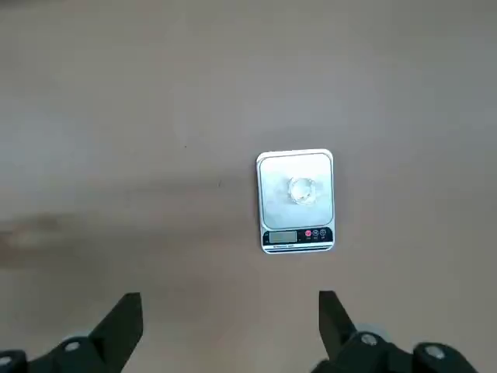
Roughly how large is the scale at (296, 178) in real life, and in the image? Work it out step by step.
Real span ≈ 20.0 cm
Opposite edges: (294, 151), (299, 252)
Span in the image = √((299 − 294)² + (252 − 151)²) = 101 px
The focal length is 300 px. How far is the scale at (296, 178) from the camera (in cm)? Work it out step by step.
Distance = focal length × real span ÷ span in the image = 300 × 20.0 ÷ 101 = 59.4 cm
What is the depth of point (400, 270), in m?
0.620
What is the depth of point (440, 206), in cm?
60.3
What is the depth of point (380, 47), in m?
0.567
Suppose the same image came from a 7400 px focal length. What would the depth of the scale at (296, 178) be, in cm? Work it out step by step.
Distance = focal length × real span ÷ span in the image = 7400 × 20.0 ÷ 101 = 1465.3 cm
